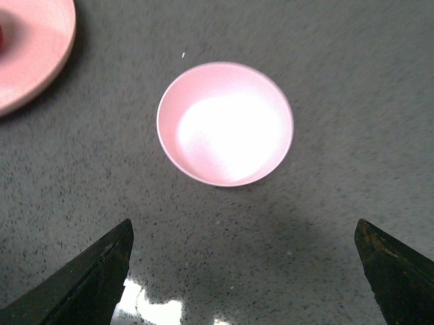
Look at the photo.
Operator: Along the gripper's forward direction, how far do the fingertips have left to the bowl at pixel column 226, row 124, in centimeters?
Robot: 19.8
